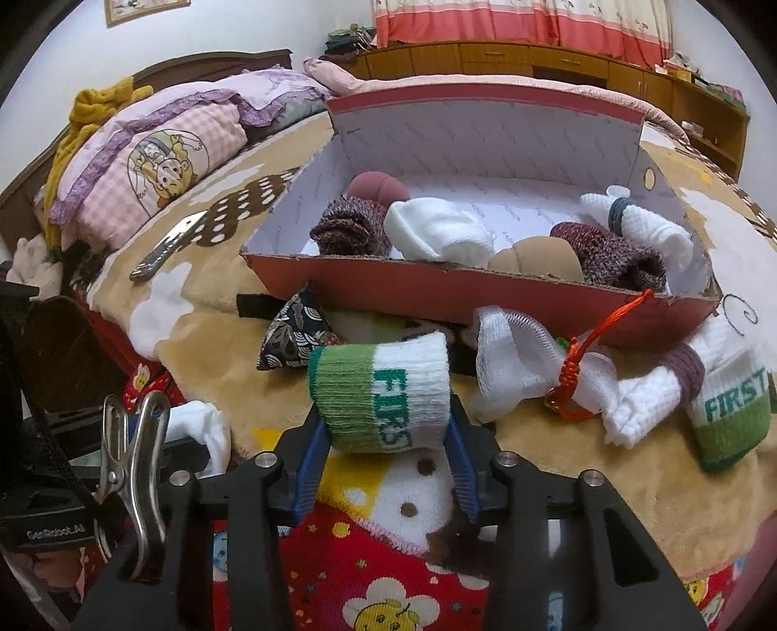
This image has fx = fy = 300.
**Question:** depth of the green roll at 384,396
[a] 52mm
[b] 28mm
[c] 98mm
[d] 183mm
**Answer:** [c] 98mm

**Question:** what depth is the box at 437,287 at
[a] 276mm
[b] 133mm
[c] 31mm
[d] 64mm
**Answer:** [b] 133mm

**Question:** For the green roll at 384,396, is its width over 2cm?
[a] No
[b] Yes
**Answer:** [b] Yes

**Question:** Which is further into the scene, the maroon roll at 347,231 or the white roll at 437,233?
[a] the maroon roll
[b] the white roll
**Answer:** [a] the maroon roll

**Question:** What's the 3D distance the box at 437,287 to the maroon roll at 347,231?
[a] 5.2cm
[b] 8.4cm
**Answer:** [a] 5.2cm

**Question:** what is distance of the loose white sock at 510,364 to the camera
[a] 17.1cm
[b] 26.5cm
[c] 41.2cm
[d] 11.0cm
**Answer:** [d] 11.0cm

